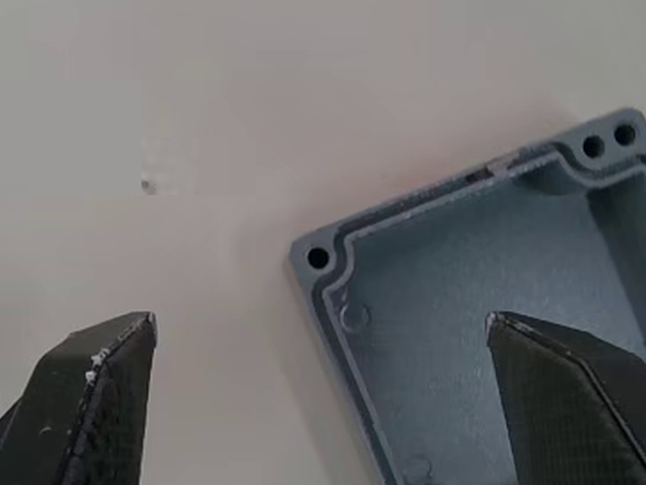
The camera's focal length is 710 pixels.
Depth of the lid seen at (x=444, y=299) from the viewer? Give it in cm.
14.6 cm

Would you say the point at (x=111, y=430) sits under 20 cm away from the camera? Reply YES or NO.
YES

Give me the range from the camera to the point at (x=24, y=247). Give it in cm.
13.7 cm

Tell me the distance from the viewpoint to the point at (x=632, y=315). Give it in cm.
15.4 cm

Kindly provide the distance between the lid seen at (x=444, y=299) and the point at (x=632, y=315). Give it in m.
0.041 m

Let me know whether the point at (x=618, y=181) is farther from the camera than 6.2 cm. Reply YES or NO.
YES

